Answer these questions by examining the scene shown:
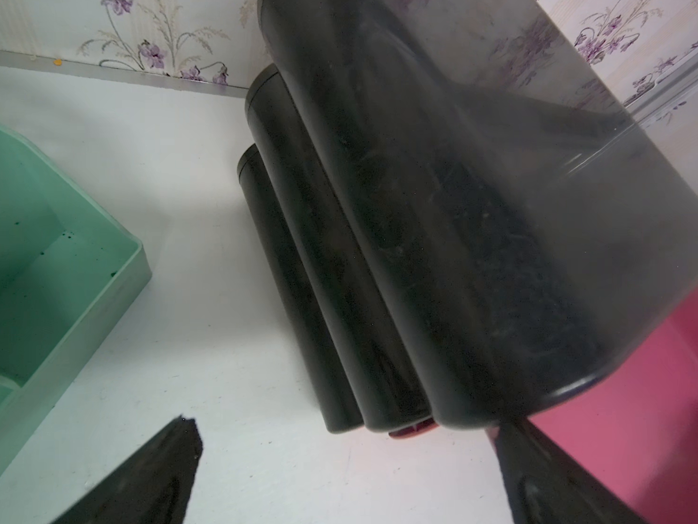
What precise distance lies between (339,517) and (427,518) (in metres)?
0.066

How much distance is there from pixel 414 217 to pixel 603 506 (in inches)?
3.02

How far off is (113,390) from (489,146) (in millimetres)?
234

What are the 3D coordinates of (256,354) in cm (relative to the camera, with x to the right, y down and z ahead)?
(-6.7, 6.2, 23.0)

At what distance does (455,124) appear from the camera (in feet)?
0.358

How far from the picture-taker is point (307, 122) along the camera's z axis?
13.2 centimetres

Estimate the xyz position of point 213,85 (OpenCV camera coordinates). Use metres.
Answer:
(-0.143, -0.174, 0.329)

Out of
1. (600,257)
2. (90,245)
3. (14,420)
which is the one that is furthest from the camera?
(90,245)

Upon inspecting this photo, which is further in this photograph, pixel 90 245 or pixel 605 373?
pixel 90 245

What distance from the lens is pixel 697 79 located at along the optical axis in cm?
51.4

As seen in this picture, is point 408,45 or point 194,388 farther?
point 194,388

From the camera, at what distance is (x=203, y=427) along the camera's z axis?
202 millimetres

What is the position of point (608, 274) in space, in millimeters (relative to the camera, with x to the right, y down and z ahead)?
(81, 3, 99)

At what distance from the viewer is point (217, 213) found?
26.2 cm

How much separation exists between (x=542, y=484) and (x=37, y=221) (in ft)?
0.861

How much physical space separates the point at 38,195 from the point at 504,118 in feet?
0.776

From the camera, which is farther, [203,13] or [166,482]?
[203,13]

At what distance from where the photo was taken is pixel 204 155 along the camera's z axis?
279mm

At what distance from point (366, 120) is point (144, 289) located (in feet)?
0.628

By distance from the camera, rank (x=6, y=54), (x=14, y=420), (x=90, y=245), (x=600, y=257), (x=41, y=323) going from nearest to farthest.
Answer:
(x=600, y=257)
(x=14, y=420)
(x=41, y=323)
(x=90, y=245)
(x=6, y=54)

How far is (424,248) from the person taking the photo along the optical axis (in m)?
0.101

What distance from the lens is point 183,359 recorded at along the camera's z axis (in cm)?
21.2

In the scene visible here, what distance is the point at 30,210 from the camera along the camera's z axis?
0.177 m
